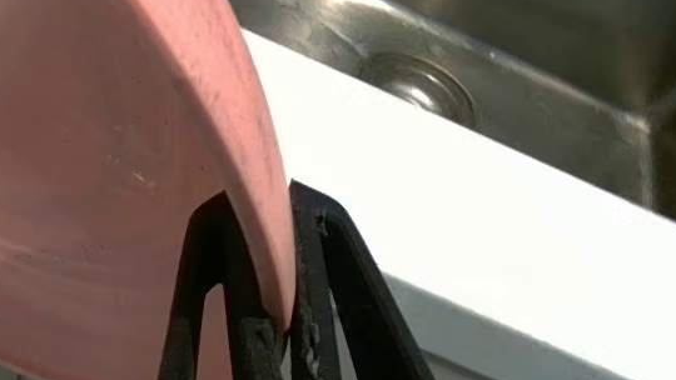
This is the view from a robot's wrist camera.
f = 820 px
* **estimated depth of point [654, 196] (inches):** 32
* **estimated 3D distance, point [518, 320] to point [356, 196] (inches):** 3
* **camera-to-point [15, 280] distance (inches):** 7
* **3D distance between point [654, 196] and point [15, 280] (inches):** 29
